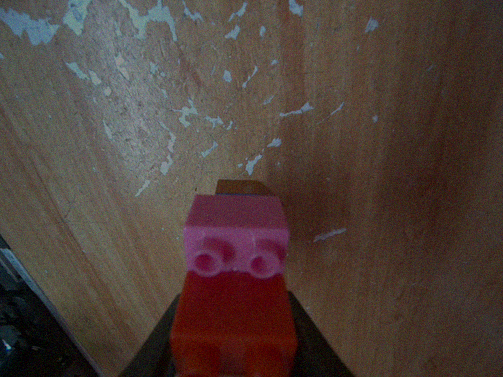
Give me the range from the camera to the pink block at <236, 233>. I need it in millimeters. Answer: 70 mm
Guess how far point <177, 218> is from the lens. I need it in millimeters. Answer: 175 mm
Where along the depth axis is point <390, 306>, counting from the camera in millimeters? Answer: 231 mm
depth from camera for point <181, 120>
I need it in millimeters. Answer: 140 mm
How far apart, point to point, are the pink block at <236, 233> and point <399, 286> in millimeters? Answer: 222 mm
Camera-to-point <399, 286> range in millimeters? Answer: 218 mm
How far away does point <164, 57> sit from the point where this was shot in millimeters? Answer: 123 mm
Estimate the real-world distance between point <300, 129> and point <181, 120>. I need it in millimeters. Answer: 81 mm
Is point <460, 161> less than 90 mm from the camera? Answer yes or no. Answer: no
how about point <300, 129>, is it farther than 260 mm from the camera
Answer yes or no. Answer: no
